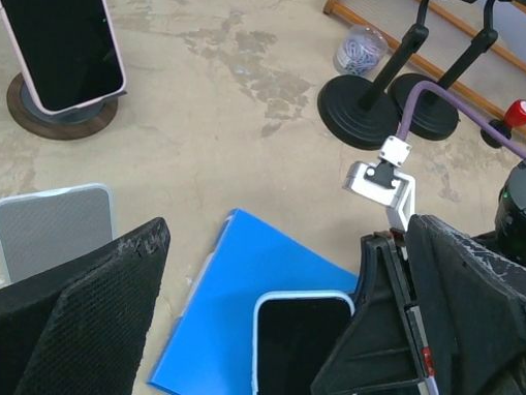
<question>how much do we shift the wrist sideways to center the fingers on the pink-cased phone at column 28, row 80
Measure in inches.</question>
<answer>Left: 8.6 in.</answer>
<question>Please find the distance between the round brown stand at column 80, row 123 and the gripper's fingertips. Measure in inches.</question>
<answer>Roughly 13.5 in.</answer>
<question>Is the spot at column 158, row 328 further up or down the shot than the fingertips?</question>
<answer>Down.</answer>
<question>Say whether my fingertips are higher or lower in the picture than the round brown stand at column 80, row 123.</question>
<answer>Lower.</answer>
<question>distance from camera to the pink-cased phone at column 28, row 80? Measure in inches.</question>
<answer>Roughly 13.4 in.</answer>
